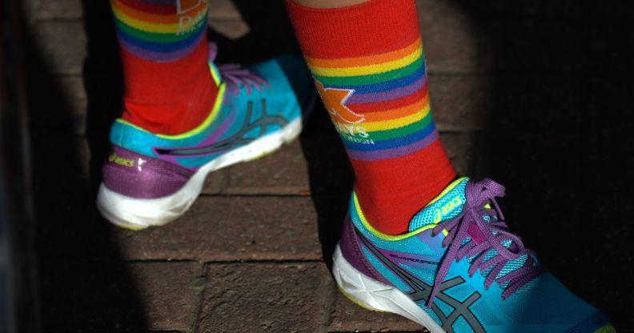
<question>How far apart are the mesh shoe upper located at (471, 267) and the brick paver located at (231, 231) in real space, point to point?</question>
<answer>Approx. 0.9 ft.</answer>
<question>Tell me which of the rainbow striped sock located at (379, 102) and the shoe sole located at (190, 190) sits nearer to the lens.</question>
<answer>The rainbow striped sock.</answer>
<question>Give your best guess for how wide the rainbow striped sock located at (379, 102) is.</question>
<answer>Approx. 0.3 ft.</answer>
